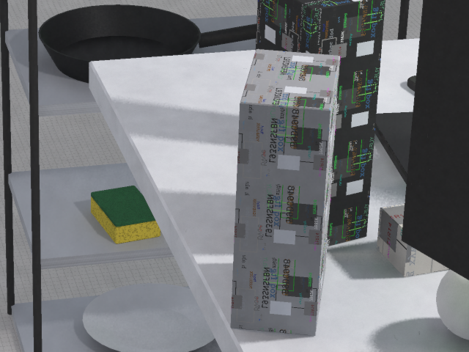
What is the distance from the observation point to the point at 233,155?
4.810ft

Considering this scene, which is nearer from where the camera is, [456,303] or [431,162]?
[431,162]

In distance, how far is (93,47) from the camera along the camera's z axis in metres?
2.581

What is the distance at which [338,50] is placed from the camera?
1.250 metres

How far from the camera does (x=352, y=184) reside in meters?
1.310

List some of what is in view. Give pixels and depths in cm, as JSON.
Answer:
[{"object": "box", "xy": [283, 191], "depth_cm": 115.7}]

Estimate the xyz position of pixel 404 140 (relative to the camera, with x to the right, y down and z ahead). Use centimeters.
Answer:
(14.7, -3.1, 148.6)

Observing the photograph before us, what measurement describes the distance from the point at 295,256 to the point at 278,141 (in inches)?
3.42

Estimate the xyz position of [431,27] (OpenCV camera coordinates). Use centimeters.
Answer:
(11.7, -8.8, 101.3)

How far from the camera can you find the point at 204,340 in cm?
274.0

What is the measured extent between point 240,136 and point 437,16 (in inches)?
7.49

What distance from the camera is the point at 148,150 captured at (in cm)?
146.8

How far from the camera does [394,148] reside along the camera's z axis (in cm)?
147.1

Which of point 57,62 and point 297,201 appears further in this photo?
point 57,62

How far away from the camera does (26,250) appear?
10.044 feet

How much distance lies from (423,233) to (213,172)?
1.295ft

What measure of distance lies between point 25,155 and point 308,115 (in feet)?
7.641
